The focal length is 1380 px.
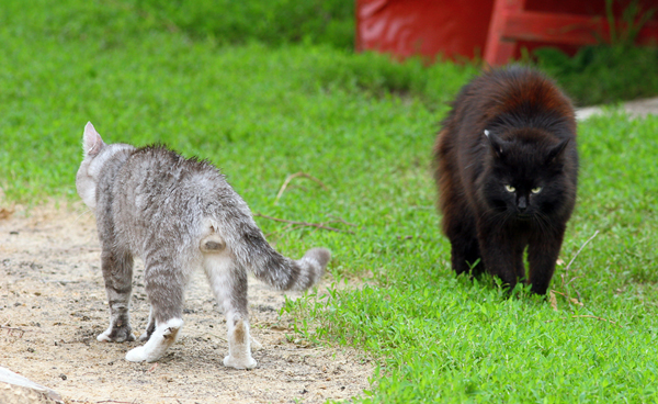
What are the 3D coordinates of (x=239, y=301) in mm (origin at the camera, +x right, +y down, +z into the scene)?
(-471, 523, 7246)

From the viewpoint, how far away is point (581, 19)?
21.5 meters

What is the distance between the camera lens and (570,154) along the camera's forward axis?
378 inches

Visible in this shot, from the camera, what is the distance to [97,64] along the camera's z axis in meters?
20.7

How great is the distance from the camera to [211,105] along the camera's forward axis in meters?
18.3

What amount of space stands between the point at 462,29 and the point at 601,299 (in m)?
13.6

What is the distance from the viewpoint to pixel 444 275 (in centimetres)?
1049

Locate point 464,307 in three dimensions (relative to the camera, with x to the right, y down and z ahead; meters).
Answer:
(0.84, 0.66, 8.52)

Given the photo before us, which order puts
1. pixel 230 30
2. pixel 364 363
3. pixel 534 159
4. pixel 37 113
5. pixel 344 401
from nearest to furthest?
1. pixel 344 401
2. pixel 364 363
3. pixel 534 159
4. pixel 37 113
5. pixel 230 30

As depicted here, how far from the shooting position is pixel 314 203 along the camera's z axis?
13.1 metres

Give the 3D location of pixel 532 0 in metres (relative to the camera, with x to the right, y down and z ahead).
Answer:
(3.34, -3.31, 22.61)

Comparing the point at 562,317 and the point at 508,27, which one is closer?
the point at 562,317

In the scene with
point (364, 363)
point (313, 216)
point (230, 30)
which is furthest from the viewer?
point (230, 30)

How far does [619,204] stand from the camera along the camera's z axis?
526 inches

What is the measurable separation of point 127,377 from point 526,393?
6.64 feet

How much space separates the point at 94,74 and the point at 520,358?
13966 millimetres

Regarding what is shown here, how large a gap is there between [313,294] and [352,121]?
9277 millimetres

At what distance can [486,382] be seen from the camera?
6.66 meters

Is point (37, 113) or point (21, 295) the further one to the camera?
point (37, 113)

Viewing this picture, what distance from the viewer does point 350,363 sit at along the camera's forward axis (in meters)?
7.55

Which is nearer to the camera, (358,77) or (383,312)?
(383,312)

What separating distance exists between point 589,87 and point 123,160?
538 inches

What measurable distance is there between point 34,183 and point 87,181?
4873mm
